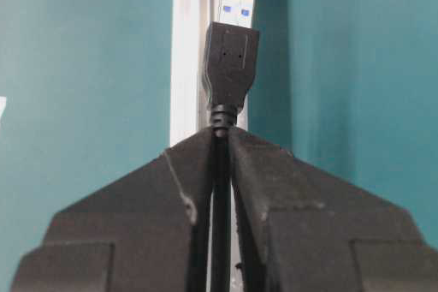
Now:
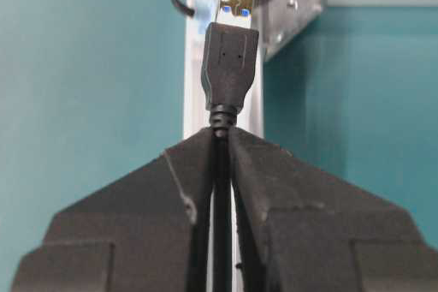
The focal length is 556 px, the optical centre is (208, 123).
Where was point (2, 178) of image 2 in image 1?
[9, 62]
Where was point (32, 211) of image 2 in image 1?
[37, 90]
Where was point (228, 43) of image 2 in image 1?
moved
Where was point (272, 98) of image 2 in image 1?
out of view
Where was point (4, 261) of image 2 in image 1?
[12, 134]
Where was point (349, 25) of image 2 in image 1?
out of view
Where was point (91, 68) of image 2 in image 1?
out of view
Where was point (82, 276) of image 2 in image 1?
on the gripper
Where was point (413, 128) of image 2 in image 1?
[386, 14]
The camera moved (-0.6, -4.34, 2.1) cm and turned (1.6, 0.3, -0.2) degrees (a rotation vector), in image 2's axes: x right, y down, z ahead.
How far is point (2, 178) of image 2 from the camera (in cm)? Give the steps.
Match in image 1: (9, 62)
Lens distortion: small
Corrected for the turn = (9, 62) rotated by (-1.6, -0.3, 0.2) degrees = (6, 77)
Disparity in y = 77 − 178 = -101 px
Pixels from centre = 77 − 123 = -46 px
Depth = (focal length × move down − pixels from centre × move ahead) ÷ disparity = (556 × (-4.34) − (-46) × 2.1) ÷ (-101) = (-2413.04 − (-96.6)) ÷ (-101) = -2316.44 ÷ (-101) = 22.9 cm
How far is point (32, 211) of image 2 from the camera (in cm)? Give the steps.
Match in image 1: (37, 90)
Lens distortion: small
Corrected for the turn = (37, 90) rotated by (-1.6, -0.3, 0.2) degrees = (34, 105)
Disparity in y = 105 − 211 = -106 px
Pixels from centre = 105 − 123 = -18 px
Depth = (focal length × move down − pixels from centre × move ahead) ÷ disparity = (556 × (-4.34) − (-18) × 2.1) ÷ (-106) = (-2413.04 − (-37.8)) ÷ (-106) = -2375.24 ÷ (-106) = 22.4 cm
